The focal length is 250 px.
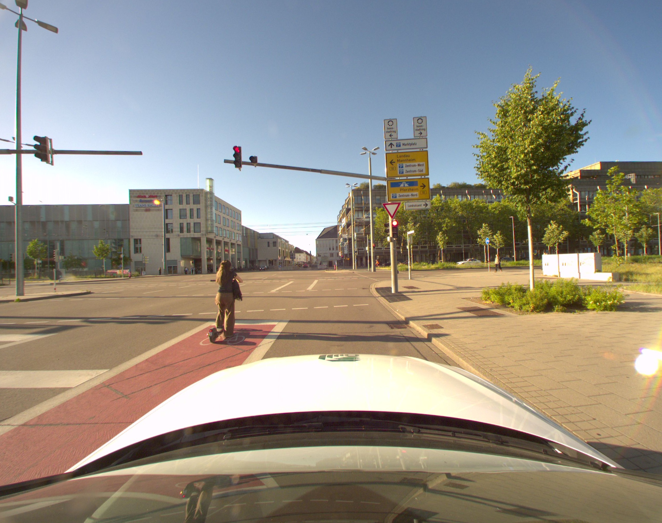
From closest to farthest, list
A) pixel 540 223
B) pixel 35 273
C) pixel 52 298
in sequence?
pixel 52 298 → pixel 35 273 → pixel 540 223

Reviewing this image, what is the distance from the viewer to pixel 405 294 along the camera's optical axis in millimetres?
10508

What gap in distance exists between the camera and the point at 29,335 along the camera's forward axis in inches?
212

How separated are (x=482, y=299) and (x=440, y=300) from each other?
1315mm

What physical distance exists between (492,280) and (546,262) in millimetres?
4874

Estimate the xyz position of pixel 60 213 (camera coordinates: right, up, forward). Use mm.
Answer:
(-65753, 10958, 59226)

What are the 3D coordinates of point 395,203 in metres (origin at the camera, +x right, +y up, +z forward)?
(2.74, 2.53, 11.23)

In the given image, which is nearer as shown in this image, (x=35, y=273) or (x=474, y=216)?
(x=35, y=273)

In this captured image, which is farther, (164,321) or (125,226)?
(125,226)

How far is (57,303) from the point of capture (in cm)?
1003

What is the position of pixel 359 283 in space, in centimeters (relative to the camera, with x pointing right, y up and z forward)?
(159, -151, 1644)

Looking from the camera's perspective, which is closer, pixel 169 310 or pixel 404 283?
pixel 169 310

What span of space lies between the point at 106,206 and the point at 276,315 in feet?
252

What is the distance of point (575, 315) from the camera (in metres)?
5.47

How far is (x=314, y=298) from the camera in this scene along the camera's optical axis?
33.2ft

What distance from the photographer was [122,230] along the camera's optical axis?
6046 cm

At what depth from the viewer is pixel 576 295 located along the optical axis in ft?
20.8

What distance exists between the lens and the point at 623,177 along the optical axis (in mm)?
17224

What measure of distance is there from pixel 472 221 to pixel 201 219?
6923 centimetres

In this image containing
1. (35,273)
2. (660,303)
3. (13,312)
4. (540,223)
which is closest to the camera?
(660,303)

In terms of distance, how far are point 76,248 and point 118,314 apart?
250 feet

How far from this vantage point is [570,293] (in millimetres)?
6358

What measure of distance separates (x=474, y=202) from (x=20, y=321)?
68.5 m
